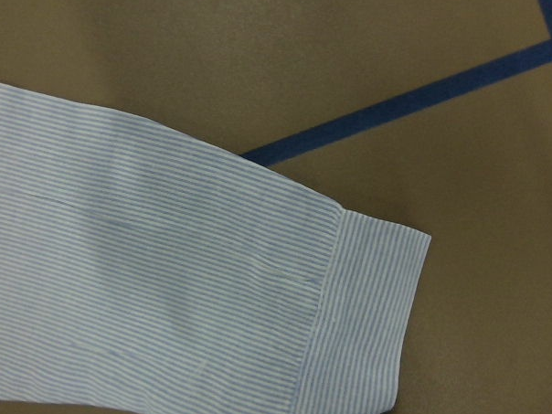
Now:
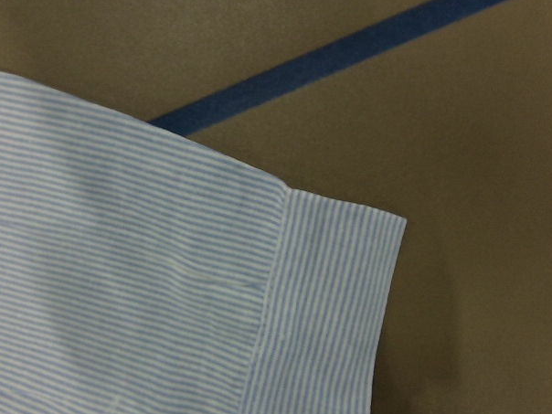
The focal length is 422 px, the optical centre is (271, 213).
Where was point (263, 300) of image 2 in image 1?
[320, 291]
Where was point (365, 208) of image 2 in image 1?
[400, 226]
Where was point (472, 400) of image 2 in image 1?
[480, 380]
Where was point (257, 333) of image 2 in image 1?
[314, 316]
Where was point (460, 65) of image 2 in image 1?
[476, 122]
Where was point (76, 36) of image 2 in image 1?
[190, 90]
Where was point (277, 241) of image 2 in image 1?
[332, 248]
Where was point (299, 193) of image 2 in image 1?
[351, 213]
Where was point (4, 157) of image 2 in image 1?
[131, 177]
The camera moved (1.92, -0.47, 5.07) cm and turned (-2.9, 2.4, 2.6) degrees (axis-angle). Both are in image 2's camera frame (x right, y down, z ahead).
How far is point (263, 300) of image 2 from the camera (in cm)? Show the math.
In image 1: (320, 291)
Lens distortion: small
With the camera's turn undone = (320, 291) rotated by (2.9, -2.4, -2.6) degrees = (305, 267)
Parallax in x = 305 - 263 = 42 px
Pixels from centre = 305 - 271 = 34 px
Depth = (focal length * move right - pixels from centre * move ahead) / parallax = (422 * 1.92 - 34 * 5.07) / 42 = (810.24 - 172.38) / 42 = 637.86 / 42 = 15.2 cm
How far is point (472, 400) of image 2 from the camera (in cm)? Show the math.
In image 1: (480, 380)
Lens distortion: small
With the camera's turn undone = (480, 380) rotated by (2.9, -2.4, -2.6) degrees = (462, 344)
Parallax in y = 344 - 400 = -56 px
Pixels from centre = 344 - 213 = 131 px
Depth = (focal length * move down - pixels from centre * move ahead) / parallax = (422 * (-0.47) - 131 * 5.07) / (-56) = (-198.34 - 664.17) / (-56) = -862.51 / (-56) = 15.4 cm
